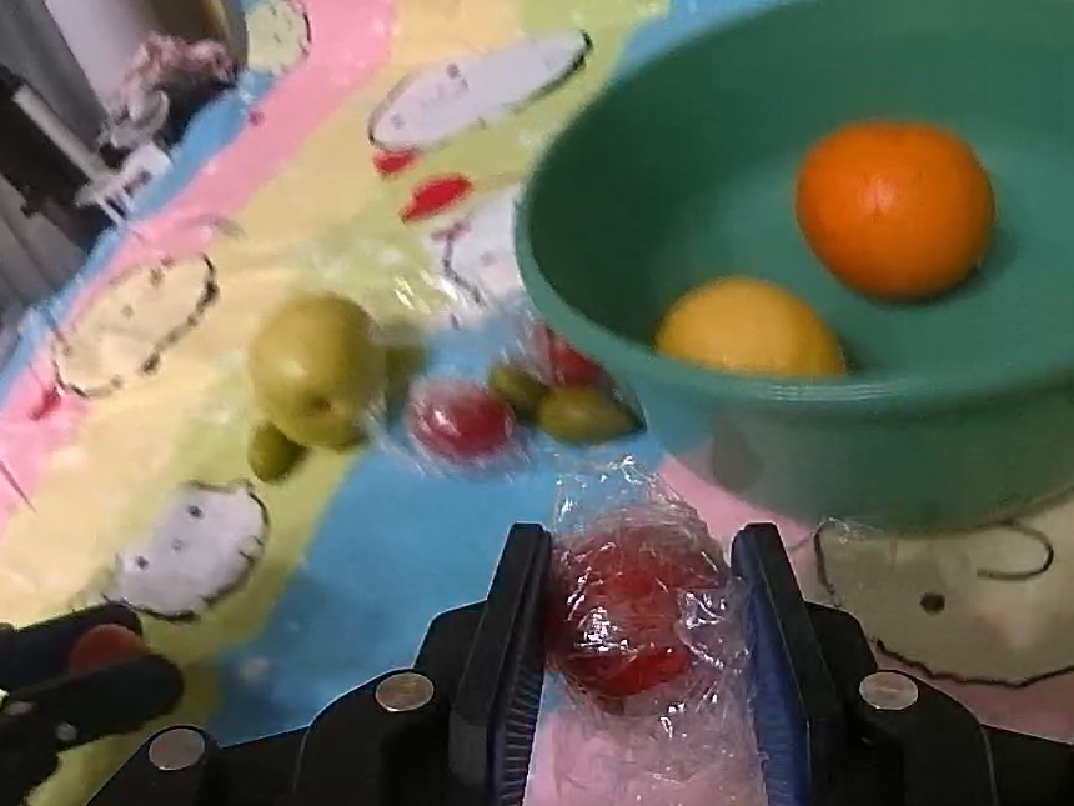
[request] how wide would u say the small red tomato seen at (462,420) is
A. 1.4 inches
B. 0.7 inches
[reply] A.
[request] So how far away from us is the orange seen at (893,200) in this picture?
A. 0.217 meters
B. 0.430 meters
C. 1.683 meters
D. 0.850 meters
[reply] A.
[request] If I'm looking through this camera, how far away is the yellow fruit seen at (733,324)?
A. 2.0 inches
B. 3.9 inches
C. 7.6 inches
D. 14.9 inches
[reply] C.
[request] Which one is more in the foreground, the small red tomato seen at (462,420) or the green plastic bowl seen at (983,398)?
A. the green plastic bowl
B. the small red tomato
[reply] A.
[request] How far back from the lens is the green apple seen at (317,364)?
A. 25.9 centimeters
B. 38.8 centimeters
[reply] A.
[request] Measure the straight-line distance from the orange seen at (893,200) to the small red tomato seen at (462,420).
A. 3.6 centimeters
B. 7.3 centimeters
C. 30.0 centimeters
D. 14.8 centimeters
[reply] D.
